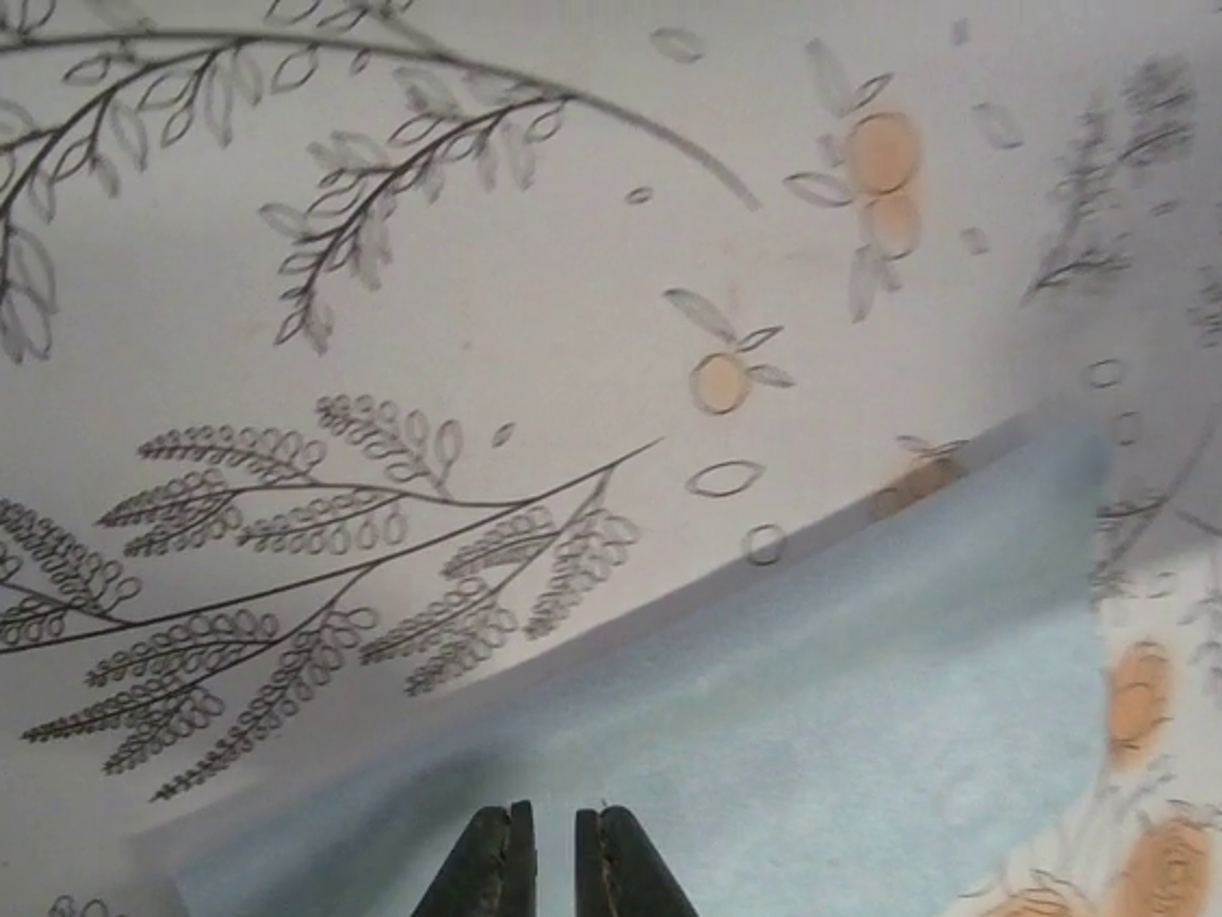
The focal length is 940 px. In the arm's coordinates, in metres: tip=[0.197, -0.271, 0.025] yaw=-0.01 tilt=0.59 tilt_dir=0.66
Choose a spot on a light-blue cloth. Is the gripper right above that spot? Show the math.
Light-blue cloth: pixel (841, 731)
Where the gripper would land: (484, 797)
Error right in the picture: about 0.056 m
Error up in the picture: about 0.000 m
Picture right, in the arm's axes = (cos(yaw), sin(yaw)) = (cos(-0.01), sin(-0.01)) = (1.000, -0.010)
Picture up, in the arm's axes = (-sin(yaw), cos(yaw)) = (0.010, 1.000)
Move = error right * picture right + error up * picture up = 0.056 * (1.000, -0.010) + 0.000 * (0.010, 1.000) = (0.056, -0.001) m
Target = tip + move = (0.197, -0.271) + (0.056, -0.001) = (0.253, -0.272) m
Distance to move = sqrt(0.056^2 + (-0.001)^2) = 0.056 m
Lined up (within 0.02 m)? 0.056 >= 0.02, so no
